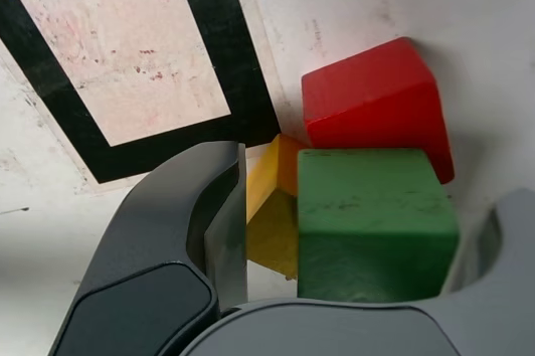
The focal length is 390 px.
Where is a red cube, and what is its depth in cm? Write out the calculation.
Pixel: (376, 99)
Edge pixels: (309, 134), (441, 106)
Apparent size = sqrt((441 - 309)**2 + (134 - 106)**2) = 135 px
Actual size ~ 4.2 cm
Distance from the camera = focal length * actual size / apparent size = 390 * 4.2 / 135 = 12.1 cm
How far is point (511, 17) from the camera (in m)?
0.135
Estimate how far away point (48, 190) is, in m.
0.210
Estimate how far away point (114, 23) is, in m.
0.150
